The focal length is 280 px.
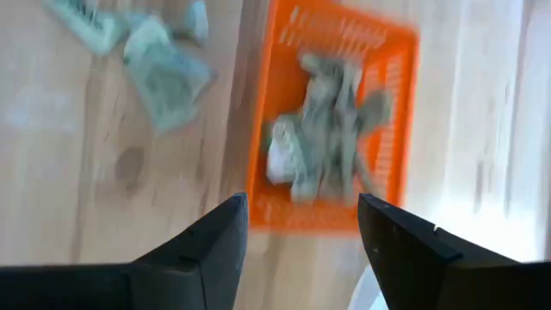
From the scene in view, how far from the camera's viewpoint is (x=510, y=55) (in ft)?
1.06

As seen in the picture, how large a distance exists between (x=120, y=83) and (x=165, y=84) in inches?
1.24

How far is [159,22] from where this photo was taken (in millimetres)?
207

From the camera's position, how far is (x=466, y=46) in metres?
0.30

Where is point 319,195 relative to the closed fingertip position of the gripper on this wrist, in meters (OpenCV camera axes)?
(0.023, 0.013, 0.115)

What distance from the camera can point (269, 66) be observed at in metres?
0.23

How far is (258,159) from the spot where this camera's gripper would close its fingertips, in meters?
0.12

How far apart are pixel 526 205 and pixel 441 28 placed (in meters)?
0.23

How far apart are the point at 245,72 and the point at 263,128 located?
0.05 m

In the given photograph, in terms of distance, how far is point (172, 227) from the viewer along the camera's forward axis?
21.0 cm

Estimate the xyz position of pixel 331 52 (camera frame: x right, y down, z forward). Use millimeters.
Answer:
(45, -88, 236)

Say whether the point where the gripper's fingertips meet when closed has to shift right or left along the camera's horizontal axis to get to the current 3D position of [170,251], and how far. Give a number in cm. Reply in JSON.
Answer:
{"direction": "left", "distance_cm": 3.5}

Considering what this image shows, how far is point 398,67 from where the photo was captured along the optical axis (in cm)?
22.4

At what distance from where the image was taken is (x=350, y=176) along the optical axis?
22.4cm

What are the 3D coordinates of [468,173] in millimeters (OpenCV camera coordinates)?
(206, 19, 298)

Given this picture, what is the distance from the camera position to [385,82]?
23.4cm

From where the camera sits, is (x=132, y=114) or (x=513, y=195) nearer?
(x=132, y=114)

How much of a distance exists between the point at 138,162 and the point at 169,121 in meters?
0.04

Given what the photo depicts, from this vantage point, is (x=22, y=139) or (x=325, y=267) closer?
(x=22, y=139)

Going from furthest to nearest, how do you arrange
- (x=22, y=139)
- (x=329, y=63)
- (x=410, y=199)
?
(x=410, y=199) → (x=329, y=63) → (x=22, y=139)

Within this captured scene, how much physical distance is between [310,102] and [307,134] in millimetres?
28

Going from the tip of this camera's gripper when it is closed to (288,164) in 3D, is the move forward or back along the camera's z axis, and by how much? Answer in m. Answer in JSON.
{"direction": "forward", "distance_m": 0.112}

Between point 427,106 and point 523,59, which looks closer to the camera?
point 427,106

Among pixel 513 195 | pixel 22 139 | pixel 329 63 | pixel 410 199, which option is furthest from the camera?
pixel 513 195

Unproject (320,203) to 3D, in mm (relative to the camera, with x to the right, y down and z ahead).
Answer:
(34, 38, 223)

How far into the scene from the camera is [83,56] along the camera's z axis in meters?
0.20

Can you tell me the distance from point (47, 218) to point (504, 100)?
17.69 inches
